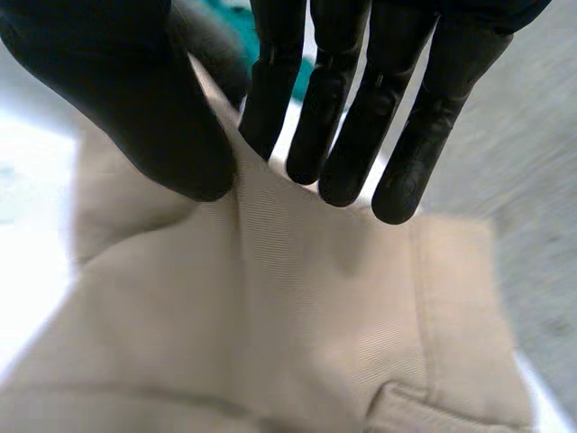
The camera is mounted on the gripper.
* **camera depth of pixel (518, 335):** 0.588 metres
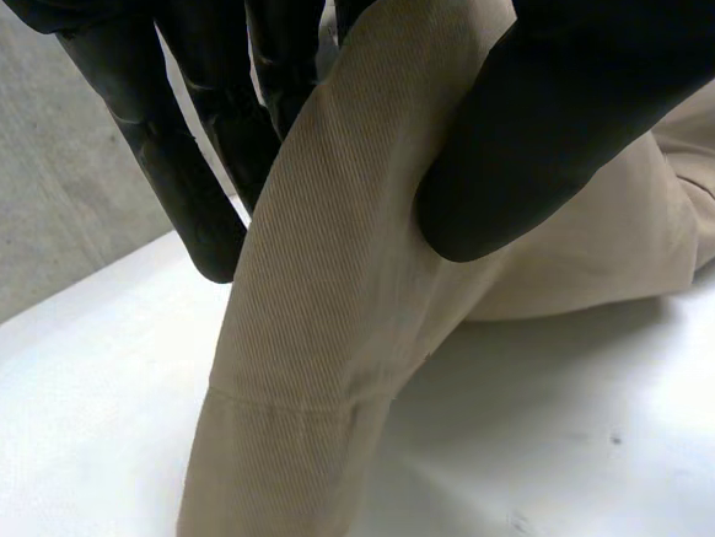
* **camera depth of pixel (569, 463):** 0.211 metres
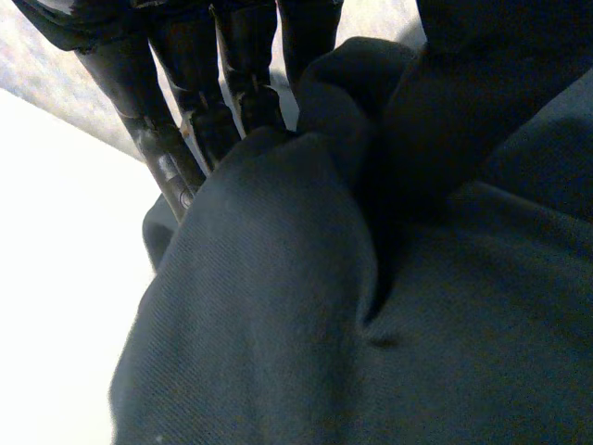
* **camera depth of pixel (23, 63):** 0.431 metres
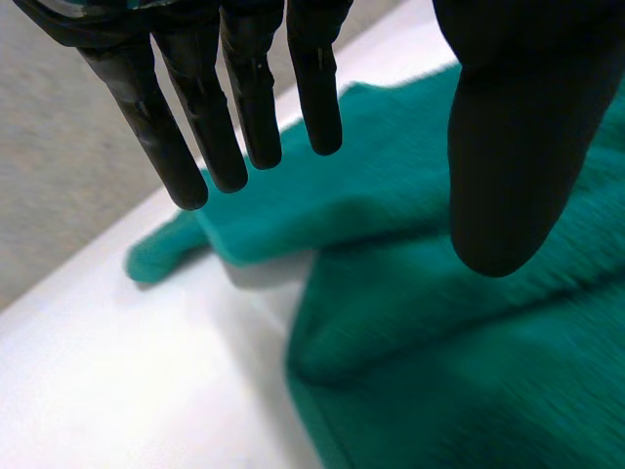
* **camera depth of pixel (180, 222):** 0.320 metres
